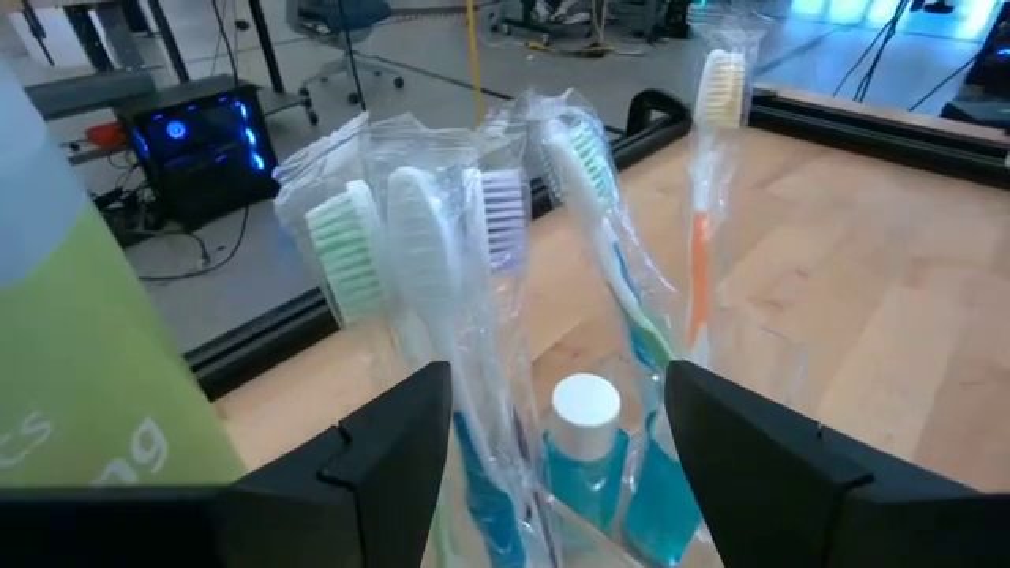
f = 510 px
**Question:** Can I get the width of the white cap?
[A] 2.1 cm
[B] 4.5 cm
**Answer:** [A]

**Question:** Quick one: depth of the white cap?
[A] 27.0 cm
[B] 16.4 cm
**Answer:** [B]

